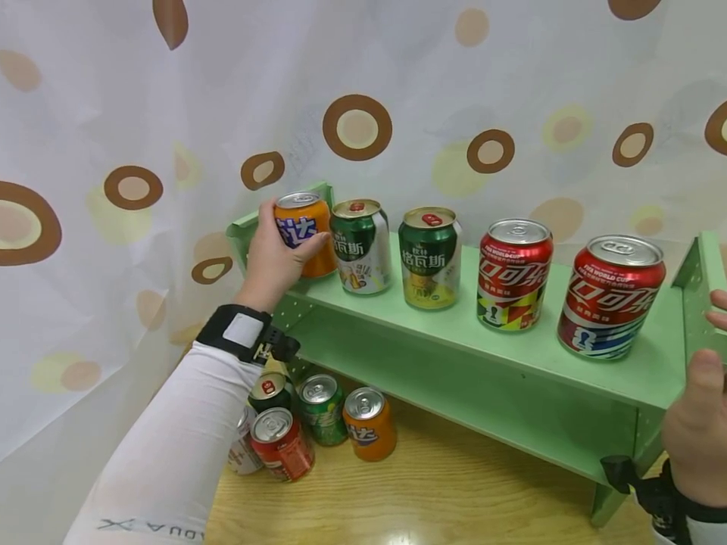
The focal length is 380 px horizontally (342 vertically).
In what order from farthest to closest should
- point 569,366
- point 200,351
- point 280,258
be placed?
point 280,258, point 200,351, point 569,366

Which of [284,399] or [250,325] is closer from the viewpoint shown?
[250,325]

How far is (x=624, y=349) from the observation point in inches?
12.07

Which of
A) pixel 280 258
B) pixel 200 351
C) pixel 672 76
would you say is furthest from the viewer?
pixel 672 76

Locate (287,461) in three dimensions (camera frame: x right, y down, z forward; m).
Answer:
(-0.097, 0.274, 0.499)

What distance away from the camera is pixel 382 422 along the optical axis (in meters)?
0.50

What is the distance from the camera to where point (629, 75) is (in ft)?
1.64

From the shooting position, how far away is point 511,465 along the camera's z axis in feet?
1.64

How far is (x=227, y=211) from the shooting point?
603mm

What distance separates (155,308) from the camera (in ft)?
2.10

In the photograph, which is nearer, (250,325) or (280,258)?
(250,325)

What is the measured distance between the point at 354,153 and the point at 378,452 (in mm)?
490

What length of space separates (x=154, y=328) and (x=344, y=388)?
0.32 metres

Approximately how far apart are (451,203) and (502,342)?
33.2cm

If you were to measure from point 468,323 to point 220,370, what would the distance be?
0.26 m

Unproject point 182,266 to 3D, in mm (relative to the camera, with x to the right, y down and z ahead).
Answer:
(-314, -12, 686)

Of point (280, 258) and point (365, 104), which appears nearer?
point (280, 258)

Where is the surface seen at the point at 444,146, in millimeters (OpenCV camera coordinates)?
(125, -216, 570)

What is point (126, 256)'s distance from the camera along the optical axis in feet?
1.95

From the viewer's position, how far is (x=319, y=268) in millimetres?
499

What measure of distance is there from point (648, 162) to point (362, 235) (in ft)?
1.70

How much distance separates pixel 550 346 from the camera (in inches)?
13.75

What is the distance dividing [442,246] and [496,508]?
1.245 ft
